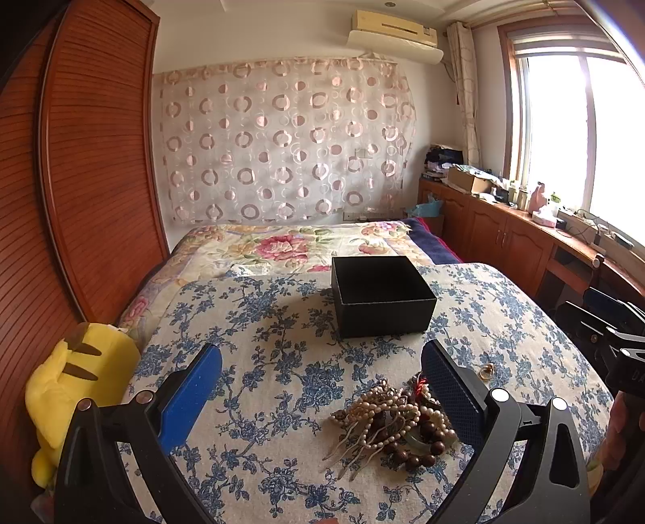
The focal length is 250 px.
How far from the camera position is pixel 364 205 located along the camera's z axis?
2206 millimetres

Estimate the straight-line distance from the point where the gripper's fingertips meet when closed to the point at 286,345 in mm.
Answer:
193

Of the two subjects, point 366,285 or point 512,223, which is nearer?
point 366,285

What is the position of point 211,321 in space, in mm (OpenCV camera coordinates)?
(-168, 71, 345)

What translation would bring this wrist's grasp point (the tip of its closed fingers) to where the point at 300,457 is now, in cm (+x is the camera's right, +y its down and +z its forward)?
(-1.9, 13.2, 5.0)

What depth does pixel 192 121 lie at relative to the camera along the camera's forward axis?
1.59m

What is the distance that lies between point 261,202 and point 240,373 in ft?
6.57

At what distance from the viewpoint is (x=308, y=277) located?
45.7cm

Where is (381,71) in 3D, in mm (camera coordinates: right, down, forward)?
(524, -1790, 1595)

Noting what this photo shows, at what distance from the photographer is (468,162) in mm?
1751

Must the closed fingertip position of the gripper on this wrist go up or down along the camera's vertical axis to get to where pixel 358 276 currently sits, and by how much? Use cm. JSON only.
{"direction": "up", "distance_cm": 3.1}

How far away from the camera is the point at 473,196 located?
4.885 feet

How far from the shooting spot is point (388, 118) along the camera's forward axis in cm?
182.6

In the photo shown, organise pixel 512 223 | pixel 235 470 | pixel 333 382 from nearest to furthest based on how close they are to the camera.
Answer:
pixel 235 470 → pixel 333 382 → pixel 512 223

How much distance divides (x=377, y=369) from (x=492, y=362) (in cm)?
16.6

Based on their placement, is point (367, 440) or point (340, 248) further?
point (340, 248)

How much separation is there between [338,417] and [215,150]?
2157 mm

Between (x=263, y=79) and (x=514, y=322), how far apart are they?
7.332 feet

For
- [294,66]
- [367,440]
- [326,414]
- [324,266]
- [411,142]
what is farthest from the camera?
[411,142]

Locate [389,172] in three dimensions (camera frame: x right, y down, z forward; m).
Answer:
(0.612, -0.928, 2.070)

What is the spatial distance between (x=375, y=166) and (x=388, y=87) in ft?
2.57

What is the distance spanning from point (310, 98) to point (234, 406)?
216.4cm

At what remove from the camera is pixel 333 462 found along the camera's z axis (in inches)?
6.94

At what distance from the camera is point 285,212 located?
215.3cm

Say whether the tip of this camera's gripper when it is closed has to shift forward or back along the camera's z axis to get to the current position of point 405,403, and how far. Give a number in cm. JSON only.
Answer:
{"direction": "forward", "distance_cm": 7.2}

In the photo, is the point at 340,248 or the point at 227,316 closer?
the point at 227,316

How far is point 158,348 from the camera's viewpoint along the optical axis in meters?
0.29
